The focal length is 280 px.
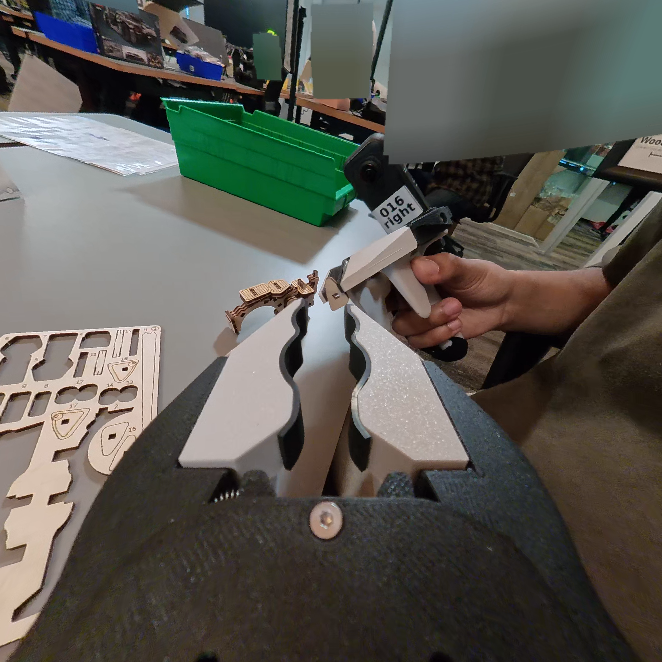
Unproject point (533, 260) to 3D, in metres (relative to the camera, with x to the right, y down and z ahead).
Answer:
(2.229, -0.772, 3.056)

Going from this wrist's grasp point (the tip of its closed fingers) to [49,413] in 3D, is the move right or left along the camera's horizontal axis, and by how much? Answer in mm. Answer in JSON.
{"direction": "left", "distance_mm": 158}

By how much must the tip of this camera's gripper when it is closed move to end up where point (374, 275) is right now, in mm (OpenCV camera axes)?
(34, -29, 64)

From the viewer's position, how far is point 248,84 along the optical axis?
116.73 inches

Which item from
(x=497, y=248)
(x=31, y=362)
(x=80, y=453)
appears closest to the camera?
(x=80, y=453)

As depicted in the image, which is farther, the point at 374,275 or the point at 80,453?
the point at 374,275

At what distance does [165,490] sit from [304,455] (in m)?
0.128

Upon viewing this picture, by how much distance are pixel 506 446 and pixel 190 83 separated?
3.102m

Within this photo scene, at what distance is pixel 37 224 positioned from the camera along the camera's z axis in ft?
0.932

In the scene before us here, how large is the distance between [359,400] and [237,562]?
45mm

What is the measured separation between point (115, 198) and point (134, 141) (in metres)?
0.294

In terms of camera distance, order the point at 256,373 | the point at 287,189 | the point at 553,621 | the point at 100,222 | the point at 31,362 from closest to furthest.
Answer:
1. the point at 553,621
2. the point at 256,373
3. the point at 31,362
4. the point at 100,222
5. the point at 287,189

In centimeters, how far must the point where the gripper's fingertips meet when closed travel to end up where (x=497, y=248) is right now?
355.9

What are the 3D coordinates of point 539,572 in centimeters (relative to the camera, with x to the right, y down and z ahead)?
(3.5, 4.1, 4.7)

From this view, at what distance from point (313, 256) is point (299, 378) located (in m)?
0.208

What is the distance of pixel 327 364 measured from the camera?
23.9 centimetres

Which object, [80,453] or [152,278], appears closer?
[80,453]

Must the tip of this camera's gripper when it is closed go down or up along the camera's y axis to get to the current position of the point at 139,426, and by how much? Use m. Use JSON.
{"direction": "down", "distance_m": 0.070}

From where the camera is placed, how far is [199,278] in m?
0.283

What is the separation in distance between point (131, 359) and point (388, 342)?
0.611 ft

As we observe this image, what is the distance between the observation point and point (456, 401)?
7.9 centimetres

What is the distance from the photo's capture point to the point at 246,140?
40.3 centimetres

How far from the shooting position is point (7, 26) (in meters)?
2.032

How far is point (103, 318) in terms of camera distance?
0.714 feet

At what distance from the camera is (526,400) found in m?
0.235

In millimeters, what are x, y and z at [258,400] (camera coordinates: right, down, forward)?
(-21, 20, 79)
